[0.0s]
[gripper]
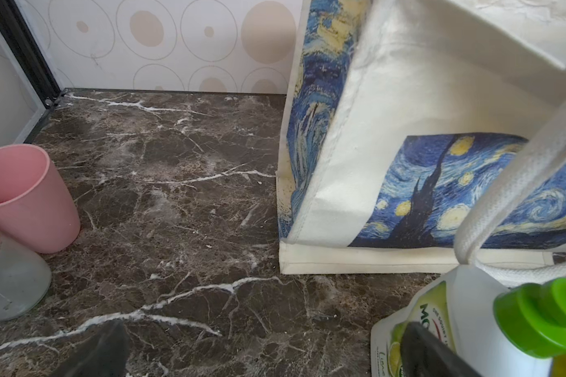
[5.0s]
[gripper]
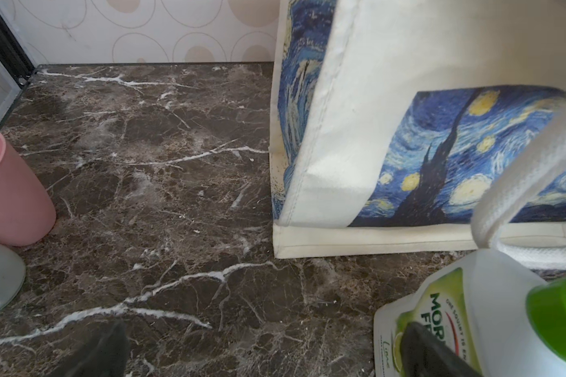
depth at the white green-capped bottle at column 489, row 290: 14cm
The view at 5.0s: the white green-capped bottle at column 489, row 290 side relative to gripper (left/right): right
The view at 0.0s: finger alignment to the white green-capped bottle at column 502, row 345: 12cm to the right and 5cm down
